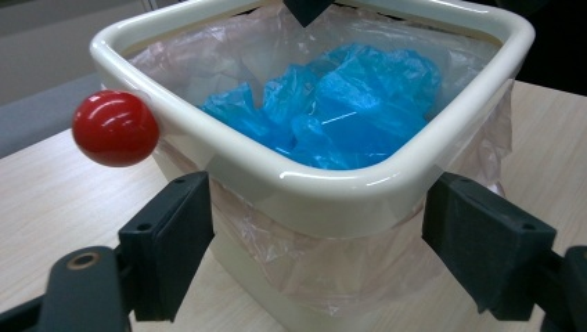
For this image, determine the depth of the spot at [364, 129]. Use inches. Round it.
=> 6
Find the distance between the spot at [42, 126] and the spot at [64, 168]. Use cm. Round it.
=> 186
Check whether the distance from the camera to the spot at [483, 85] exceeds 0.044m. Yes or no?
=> yes
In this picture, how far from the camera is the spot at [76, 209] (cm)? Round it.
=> 30
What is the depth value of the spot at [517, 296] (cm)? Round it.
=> 7
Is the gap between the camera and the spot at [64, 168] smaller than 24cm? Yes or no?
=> no
